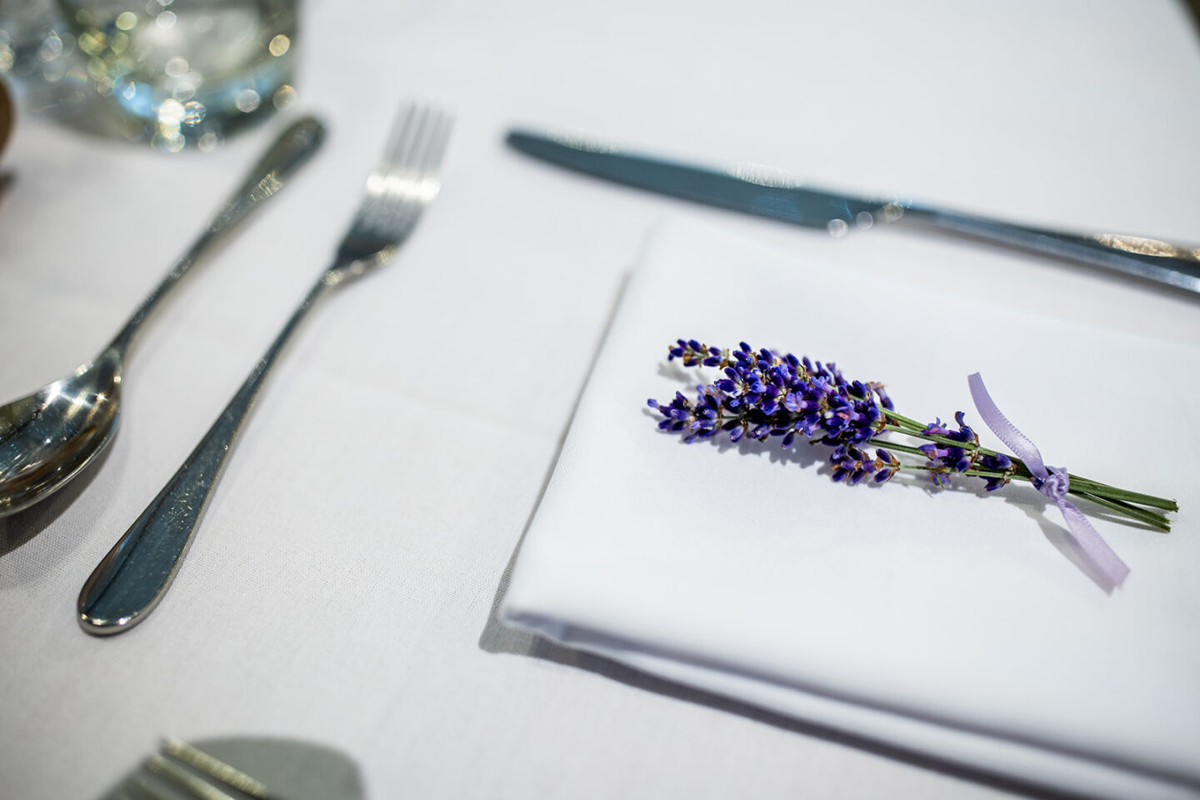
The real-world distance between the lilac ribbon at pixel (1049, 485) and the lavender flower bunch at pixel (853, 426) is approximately 4.7 cm.
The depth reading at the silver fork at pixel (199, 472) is 22.3 cm.
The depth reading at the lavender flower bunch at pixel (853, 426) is 20.3 cm.
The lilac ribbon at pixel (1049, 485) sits 19.9 cm from the camera.
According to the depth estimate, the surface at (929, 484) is 20.9 cm from the camera.
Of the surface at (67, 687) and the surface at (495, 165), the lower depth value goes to the surface at (67, 687).
